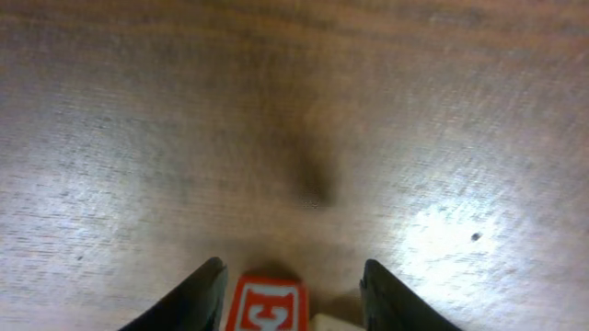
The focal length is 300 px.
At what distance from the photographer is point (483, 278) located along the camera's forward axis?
0.396ft

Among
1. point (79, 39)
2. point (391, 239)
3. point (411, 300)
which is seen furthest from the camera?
point (391, 239)

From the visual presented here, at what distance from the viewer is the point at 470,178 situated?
0.10m

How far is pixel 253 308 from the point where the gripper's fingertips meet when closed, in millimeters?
33

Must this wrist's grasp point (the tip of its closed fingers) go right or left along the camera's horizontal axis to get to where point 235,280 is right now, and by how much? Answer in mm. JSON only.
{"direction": "left", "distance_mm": 24}

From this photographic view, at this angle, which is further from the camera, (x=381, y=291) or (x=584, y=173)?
(x=584, y=173)

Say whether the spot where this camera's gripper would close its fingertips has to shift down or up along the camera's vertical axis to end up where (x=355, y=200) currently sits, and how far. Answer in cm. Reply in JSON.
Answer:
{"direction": "up", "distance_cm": 2.2}

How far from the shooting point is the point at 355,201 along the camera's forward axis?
0.11 meters

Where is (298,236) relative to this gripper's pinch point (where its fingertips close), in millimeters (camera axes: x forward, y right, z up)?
(21, 3, 7)

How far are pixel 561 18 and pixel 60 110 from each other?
152 mm

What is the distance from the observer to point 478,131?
94 mm

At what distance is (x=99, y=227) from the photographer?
4.71 inches

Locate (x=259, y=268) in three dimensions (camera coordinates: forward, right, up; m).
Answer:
(0.125, -0.014, -0.044)

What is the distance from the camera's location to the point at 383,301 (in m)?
0.07

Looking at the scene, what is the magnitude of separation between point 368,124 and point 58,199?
0.391 ft

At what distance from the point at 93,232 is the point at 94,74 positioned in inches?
2.57

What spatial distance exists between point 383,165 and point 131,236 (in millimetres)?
103

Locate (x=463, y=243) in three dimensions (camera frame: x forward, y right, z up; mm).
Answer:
(114, 66, -30)

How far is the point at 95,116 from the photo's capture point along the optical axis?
9.9cm

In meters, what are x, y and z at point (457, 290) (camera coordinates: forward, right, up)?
(0.124, 0.070, -0.053)

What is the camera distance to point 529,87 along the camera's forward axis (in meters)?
0.09

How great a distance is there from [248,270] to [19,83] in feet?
0.34

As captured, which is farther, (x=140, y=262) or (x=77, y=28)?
(x=140, y=262)

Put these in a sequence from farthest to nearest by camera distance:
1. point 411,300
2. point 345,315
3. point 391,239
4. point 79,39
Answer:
point 345,315, point 391,239, point 79,39, point 411,300

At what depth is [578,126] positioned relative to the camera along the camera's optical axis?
0.301 ft

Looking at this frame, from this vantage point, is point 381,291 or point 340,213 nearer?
point 381,291

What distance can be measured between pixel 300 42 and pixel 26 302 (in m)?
0.17
